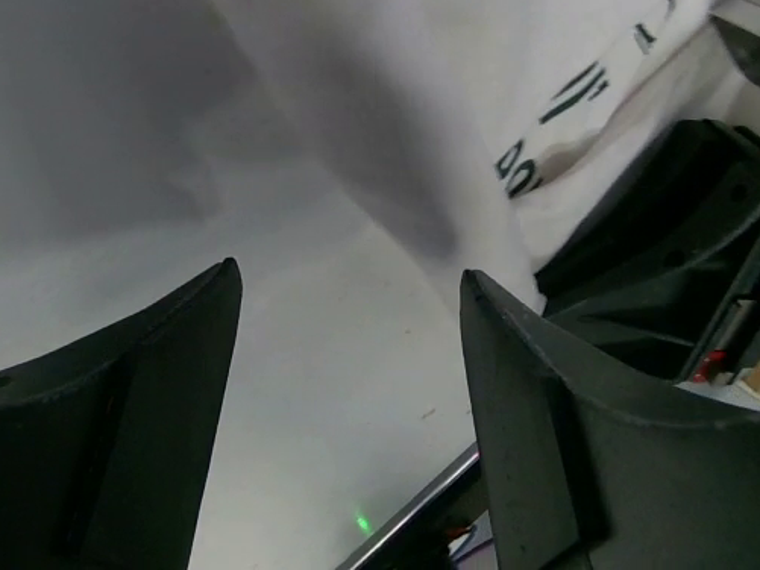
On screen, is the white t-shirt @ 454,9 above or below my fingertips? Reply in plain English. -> In the photo, the white t-shirt @ 454,9 is above the fingertips.
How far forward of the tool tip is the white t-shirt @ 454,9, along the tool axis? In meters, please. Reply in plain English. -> The approach-axis offset between the TCP and the white t-shirt @ 454,9 is 0.064 meters.
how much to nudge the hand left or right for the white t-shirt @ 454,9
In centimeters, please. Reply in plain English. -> Centering the tool tip on the white t-shirt @ 454,9 calls for a sideways translation of 2.7 centimeters right.
